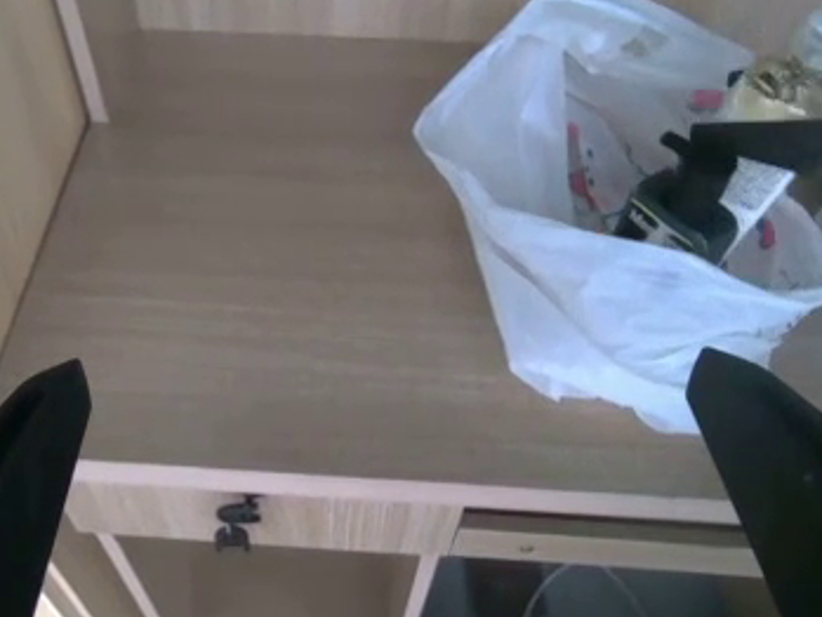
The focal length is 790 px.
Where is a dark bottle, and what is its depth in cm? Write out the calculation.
Position in the image: (677, 215)
Edges: (642, 183), (731, 212)
Span in the image = √((731 - 642)² + (212 - 183)²) = 94 px
True span ≈ 5.3 cm
Depth = focal length × true span / span in the image = 790 × 5.3 / 94 = 44.5 cm
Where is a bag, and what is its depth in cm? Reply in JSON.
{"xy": [599, 74], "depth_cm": 59.0}
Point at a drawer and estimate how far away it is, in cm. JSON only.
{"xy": [121, 509], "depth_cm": 54.3}
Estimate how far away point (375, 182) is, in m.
0.608
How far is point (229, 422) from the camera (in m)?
0.485
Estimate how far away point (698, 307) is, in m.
0.423
